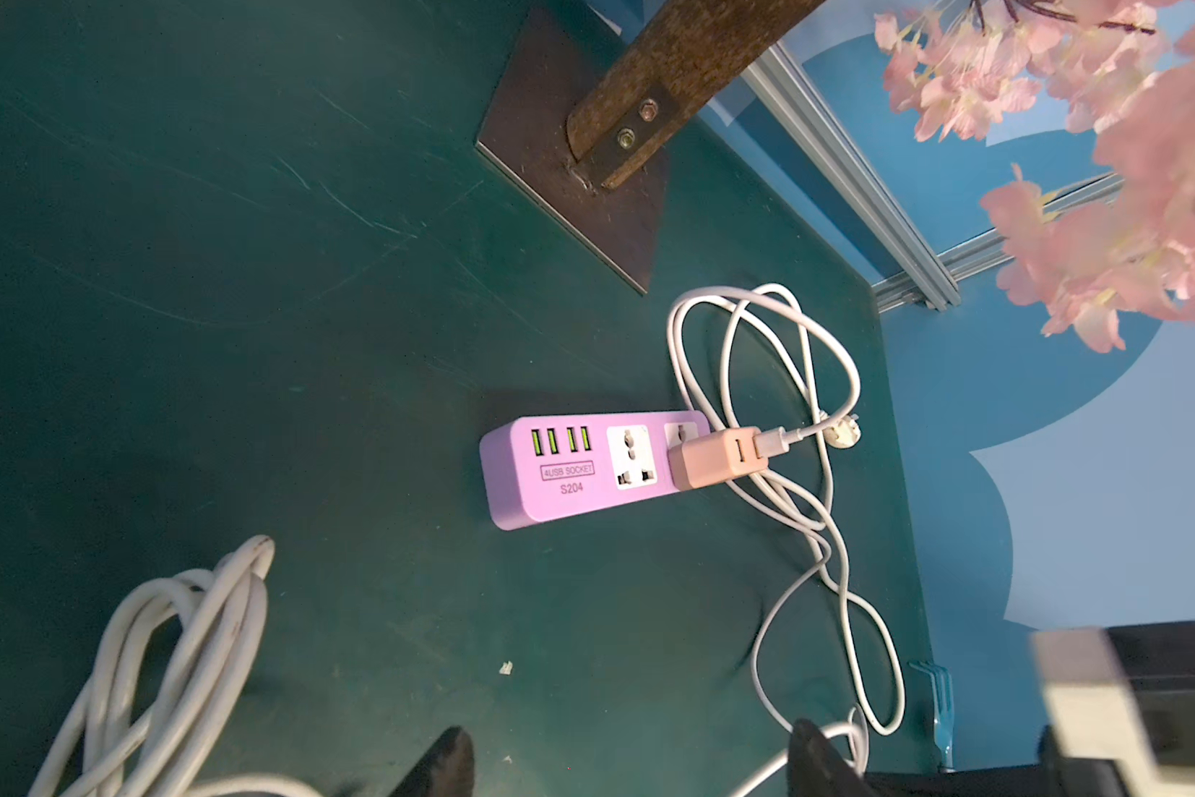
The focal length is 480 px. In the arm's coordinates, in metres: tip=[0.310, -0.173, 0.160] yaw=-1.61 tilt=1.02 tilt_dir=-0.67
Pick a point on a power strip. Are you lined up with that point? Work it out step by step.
Power strip: pixel (584, 470)
Spot straight below the gripper: (383, 672)
Offset right in the picture ~ 0.076 m
Offset up in the picture ~ 0.086 m
Picture right, in the arm's axes = (cos(yaw), sin(yaw)) = (cos(-1.61), sin(-1.61)) = (-0.039, -0.999)
Picture up, in the arm's axes = (-sin(yaw), cos(yaw)) = (0.999, -0.039)
Move = offset right * picture right + offset up * picture up = 0.076 * (-0.039, -0.999) + 0.086 * (0.999, -0.039) = (0.083, -0.079) m
Goal = tip + move = (0.310, -0.173) + (0.083, -0.079) = (0.393, -0.252) m
Distance to move = sqrt(0.083**2 + (-0.079)**2) = 0.115 m
Lined up (within 0.02 m)? 0.115 >= 0.02, so no
